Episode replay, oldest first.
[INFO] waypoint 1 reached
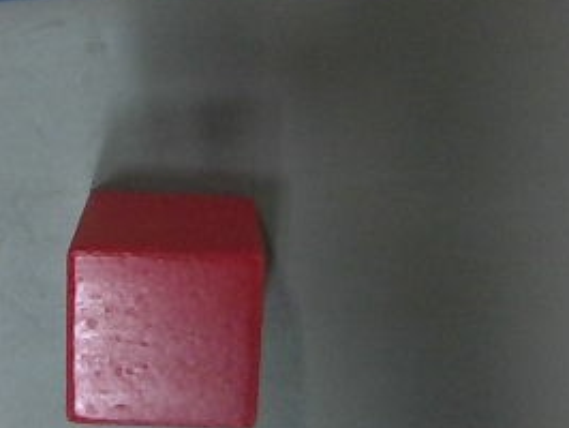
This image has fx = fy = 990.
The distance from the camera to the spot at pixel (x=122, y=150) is 27.7 centimetres.
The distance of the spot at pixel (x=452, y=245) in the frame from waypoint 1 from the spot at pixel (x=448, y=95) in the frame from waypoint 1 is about 4.5 centimetres.
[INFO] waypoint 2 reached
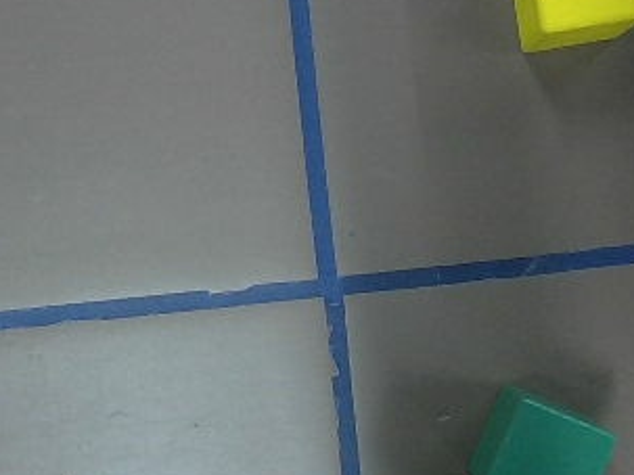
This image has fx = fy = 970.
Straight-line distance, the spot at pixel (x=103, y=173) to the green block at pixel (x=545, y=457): 26.4 centimetres.
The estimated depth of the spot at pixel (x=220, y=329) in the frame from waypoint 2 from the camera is 50.8 centimetres.
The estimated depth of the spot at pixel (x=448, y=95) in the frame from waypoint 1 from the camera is 28.0 centimetres.
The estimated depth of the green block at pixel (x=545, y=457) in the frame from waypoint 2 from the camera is 45.5 centimetres.
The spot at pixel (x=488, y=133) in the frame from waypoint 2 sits 50.7 centimetres from the camera.
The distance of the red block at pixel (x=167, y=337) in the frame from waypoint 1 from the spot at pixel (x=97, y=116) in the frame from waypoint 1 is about 6.9 centimetres.
